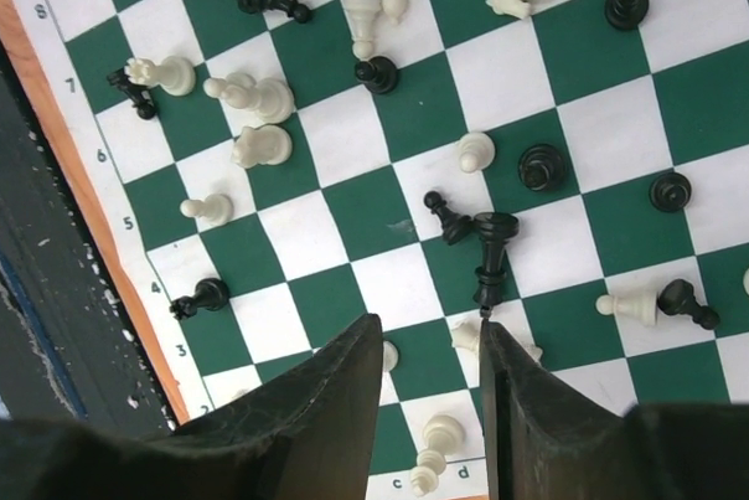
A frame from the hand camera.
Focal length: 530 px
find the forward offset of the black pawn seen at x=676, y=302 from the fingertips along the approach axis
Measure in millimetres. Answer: 43 millimetres or so.
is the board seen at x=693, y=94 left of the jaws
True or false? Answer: False
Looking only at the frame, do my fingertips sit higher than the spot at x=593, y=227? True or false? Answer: False.
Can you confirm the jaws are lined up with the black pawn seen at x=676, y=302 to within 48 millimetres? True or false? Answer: False
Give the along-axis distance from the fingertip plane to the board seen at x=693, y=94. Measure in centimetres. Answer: Something like 9.7 centimetres.
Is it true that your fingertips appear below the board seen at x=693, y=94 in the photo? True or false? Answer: True.
